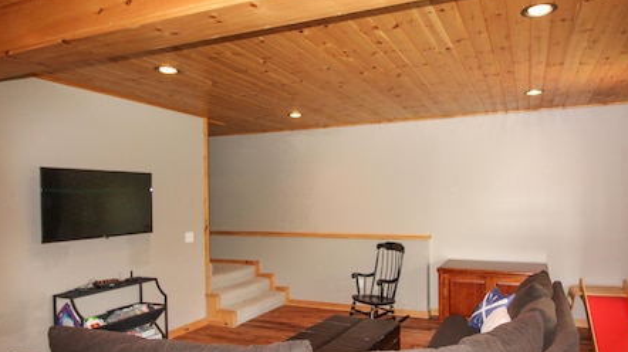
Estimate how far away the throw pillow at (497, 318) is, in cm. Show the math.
Edges: (480, 331), (510, 316)
Actual span ≈ 22.5 cm
Apparent span = sqrt((510 - 480)^2 + (331 - 316)^2) = 34 px
Focal length ≈ 430 px
Distance = focal length * actual span / apparent span = 430 * 22.5 / 34 = 284.6 cm
